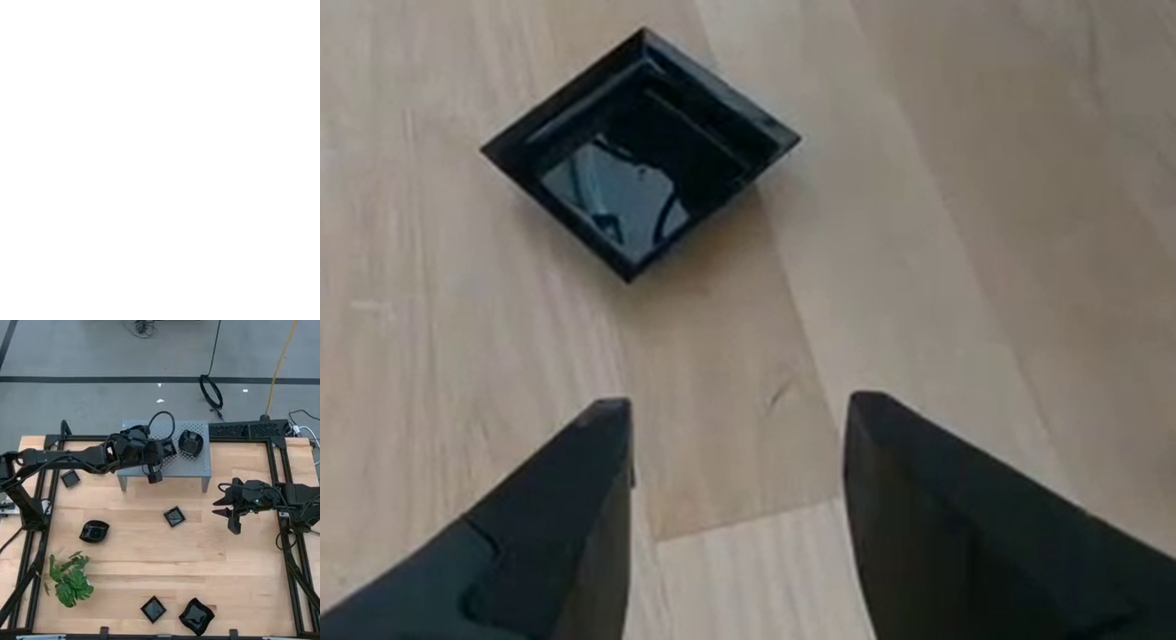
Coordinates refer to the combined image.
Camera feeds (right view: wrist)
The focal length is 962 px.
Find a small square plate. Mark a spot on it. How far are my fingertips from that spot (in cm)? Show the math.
Where the fingertips would meet: at (729, 434), depth ~ 10.9 cm
Small square plate: at (641, 152), depth ~ 26.7 cm
Ahead = object depth - fingertip depth = 26.7 - 10.9 = 15.8 cm
Right of the fingertips ~ -0.9 cm
Down from the fingertips ~ -5.1 cm
Distance = sqrt(ahead**2 + right**2 + down**2) = sqrt(15.8**2 + (-0.9)**2 + (-5.1)**2) = 16.6 cm
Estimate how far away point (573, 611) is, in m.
0.066
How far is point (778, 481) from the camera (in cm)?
22.2
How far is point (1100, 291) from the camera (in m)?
0.237
